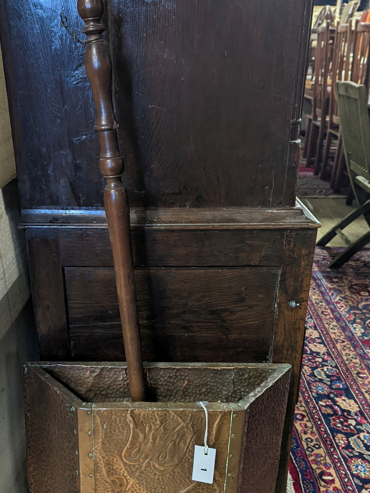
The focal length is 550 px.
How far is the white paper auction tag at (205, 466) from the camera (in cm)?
108.7
